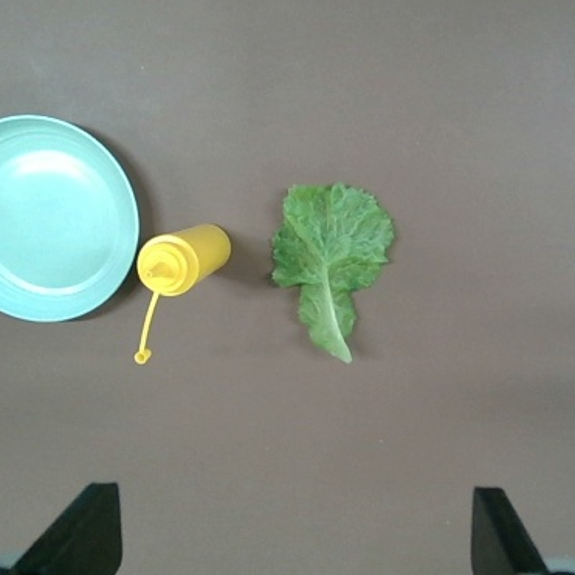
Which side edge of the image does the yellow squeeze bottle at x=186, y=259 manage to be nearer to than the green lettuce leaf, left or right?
Left
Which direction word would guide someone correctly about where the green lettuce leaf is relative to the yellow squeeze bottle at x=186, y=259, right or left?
Right
